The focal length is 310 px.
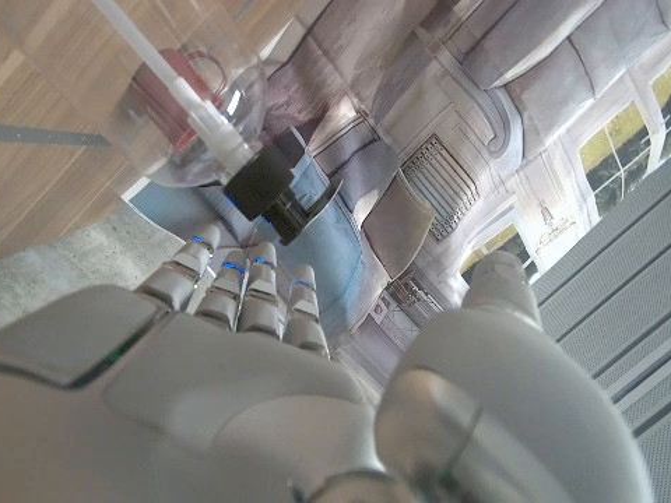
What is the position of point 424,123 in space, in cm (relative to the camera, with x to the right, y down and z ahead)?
(19.7, -26.6, 72.6)

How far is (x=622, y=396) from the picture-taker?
3.940 ft

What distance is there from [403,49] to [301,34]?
0.230 meters

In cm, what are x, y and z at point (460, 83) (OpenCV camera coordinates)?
(26.4, -33.3, 69.7)

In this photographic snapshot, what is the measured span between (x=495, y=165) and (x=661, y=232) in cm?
134.7

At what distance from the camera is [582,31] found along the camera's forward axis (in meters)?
0.706

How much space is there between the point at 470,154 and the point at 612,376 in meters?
1.125

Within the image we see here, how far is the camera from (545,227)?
0.830 m

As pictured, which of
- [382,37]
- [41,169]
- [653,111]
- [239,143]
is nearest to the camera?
[239,143]

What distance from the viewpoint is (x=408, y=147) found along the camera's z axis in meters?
0.745

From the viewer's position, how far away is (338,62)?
28.37 inches

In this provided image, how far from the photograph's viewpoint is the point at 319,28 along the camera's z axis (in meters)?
0.696

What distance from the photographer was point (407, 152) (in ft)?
2.456

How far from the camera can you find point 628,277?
147.2cm

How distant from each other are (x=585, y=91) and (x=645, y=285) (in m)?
1.104

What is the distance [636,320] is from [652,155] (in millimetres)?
817

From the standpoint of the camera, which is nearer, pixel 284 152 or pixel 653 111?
pixel 284 152

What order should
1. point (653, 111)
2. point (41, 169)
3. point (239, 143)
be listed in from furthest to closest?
1. point (653, 111)
2. point (41, 169)
3. point (239, 143)

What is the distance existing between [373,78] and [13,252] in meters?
0.745

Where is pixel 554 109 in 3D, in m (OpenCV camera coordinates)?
(0.472, -0.285, 0.725)

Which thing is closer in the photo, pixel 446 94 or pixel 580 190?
pixel 446 94

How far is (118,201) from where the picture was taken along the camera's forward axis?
2.191 feet

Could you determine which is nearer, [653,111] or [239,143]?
[239,143]
